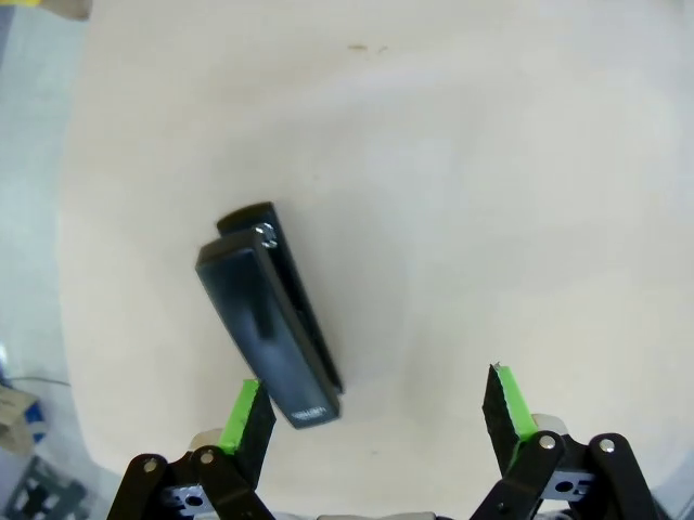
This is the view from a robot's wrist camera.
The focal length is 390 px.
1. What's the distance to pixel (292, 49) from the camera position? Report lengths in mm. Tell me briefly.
Looks like 186 millimetres.
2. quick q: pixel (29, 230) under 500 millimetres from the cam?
No
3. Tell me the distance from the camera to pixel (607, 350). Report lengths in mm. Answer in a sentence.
Its depth is about 240 millimetres.
